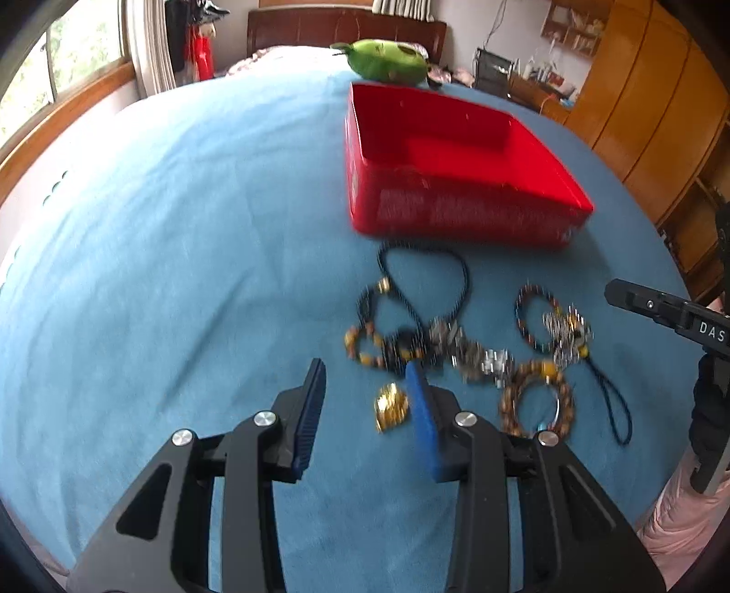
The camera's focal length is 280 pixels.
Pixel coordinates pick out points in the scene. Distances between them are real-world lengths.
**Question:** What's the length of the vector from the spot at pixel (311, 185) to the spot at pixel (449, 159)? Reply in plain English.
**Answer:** Around 18.9cm, point to point.

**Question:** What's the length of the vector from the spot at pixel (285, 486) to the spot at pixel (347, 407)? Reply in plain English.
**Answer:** Around 6.2cm, point to point.

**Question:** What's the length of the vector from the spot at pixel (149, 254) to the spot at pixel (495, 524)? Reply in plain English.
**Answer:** Around 28.0cm, point to point.

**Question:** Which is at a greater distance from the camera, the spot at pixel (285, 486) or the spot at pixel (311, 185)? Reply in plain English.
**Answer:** The spot at pixel (311, 185) is deeper.

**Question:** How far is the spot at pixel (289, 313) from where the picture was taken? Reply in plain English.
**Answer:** About 18.5cm.

